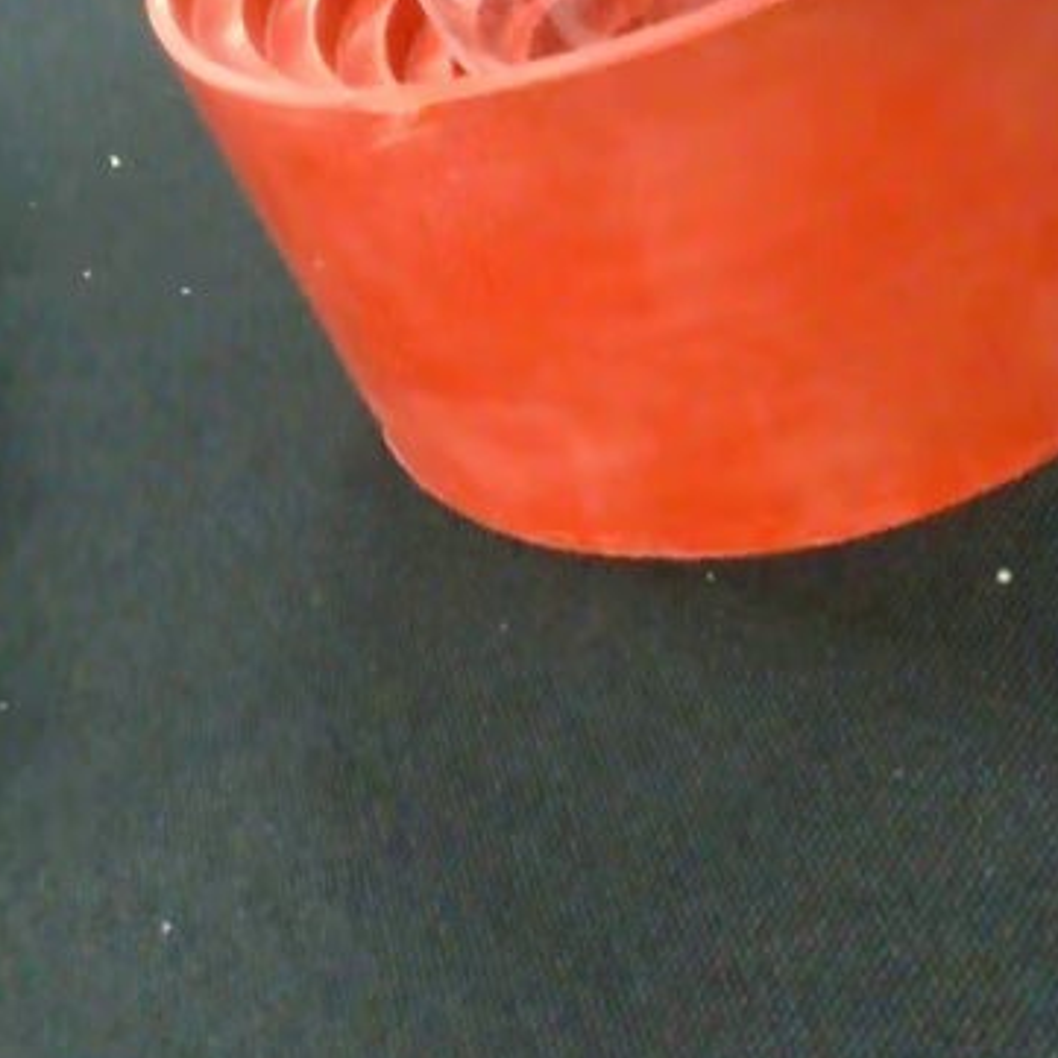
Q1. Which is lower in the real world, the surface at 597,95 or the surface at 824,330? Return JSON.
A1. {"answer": "surface at 824,330"}

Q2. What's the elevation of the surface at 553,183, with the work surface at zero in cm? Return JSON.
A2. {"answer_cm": 4.2}

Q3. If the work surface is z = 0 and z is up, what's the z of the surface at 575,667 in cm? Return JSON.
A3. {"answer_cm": 0.0}

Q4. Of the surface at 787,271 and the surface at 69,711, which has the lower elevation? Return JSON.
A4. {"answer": "surface at 69,711"}

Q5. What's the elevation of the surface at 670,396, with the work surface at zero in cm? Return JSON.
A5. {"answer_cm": 2.0}

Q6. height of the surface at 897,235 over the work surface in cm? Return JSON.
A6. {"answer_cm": 2.9}

